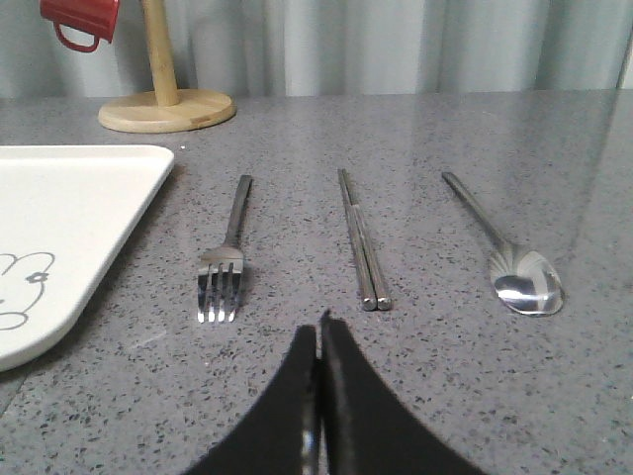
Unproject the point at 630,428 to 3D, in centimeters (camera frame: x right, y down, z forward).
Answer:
(12.0, 7.6, 18.5)

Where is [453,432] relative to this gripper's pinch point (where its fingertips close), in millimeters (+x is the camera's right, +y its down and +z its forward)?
(49, 45, 67)

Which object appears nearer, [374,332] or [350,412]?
[350,412]

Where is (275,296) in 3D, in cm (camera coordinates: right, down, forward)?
(-2.0, 3.7, 25.8)

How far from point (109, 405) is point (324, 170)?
0.871 feet

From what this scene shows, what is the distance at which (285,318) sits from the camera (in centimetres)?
24.2

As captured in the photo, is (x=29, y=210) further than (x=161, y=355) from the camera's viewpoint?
Yes

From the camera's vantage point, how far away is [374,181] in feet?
1.289

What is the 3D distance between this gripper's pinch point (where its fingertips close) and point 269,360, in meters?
0.106

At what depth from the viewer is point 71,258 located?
0.290m

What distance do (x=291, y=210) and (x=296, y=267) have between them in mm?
74

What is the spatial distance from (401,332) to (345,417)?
0.164 metres

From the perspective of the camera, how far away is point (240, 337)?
0.755 ft

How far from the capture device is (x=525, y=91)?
0.654 m

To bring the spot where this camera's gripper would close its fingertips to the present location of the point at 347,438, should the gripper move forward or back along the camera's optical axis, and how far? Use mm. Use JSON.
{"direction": "back", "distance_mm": 48}

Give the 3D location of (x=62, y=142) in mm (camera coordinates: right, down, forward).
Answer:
(-244, -82, 479)

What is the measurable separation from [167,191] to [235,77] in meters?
0.305

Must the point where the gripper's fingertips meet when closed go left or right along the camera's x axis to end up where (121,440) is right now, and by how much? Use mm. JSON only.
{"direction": "left", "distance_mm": 74}

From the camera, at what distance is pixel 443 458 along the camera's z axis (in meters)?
0.063

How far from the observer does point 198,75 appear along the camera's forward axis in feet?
2.072

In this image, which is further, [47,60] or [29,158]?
[47,60]

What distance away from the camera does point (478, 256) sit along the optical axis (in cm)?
29.1

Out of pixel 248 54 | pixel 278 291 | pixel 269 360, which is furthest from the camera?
pixel 248 54

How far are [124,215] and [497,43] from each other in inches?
20.25

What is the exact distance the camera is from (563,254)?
293 millimetres

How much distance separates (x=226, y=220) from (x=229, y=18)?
1.195ft

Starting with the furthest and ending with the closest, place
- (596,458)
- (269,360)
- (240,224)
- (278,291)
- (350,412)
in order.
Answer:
(240,224), (278,291), (269,360), (596,458), (350,412)
